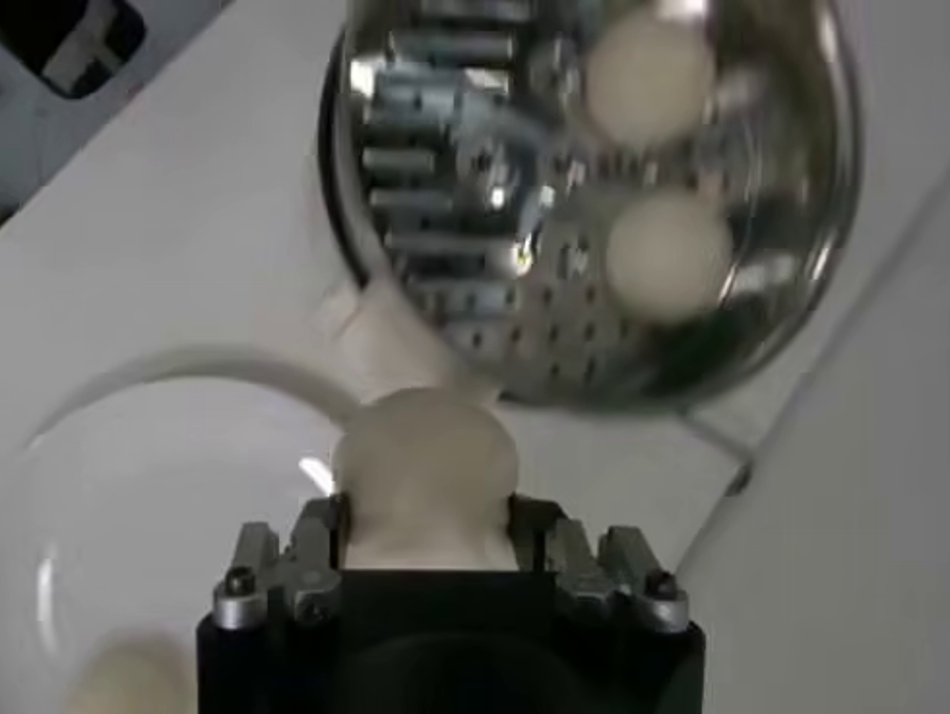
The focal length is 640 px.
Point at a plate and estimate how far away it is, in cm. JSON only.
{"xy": [190, 456], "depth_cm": 46.6}
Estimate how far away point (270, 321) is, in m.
0.487
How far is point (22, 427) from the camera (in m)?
0.445
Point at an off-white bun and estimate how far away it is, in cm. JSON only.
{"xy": [652, 59], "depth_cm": 36.1}
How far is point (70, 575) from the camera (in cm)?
44.9
